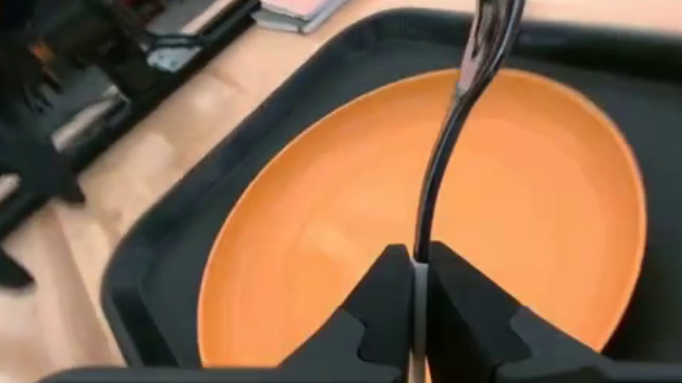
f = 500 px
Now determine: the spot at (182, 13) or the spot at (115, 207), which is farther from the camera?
The spot at (182, 13)
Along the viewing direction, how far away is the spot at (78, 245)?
Roughly 50 cm
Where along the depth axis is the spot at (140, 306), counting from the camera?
Roughly 38 cm
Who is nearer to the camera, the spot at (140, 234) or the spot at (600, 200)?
The spot at (600, 200)
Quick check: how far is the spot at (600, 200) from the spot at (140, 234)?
Roughly 35 cm
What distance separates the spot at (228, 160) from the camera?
Roughly 45 cm
